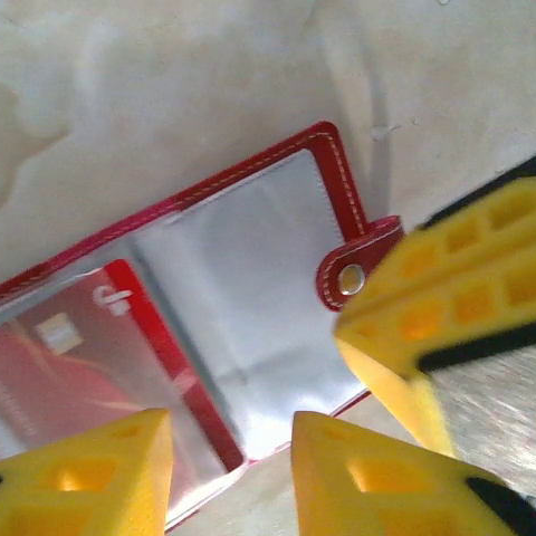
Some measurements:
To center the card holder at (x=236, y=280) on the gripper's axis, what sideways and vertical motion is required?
For a straight-on approach to the card holder at (x=236, y=280), shift the end effector 0.001 m right and 0.004 m up.
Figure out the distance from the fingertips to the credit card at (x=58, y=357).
Distance from the fingertips to the credit card at (x=58, y=357): 0.062 m.
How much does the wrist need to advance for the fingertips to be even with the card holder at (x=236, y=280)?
Counting only the direction the gripper points, the card holder at (x=236, y=280) is ahead of the jaw tips by 0.063 m.
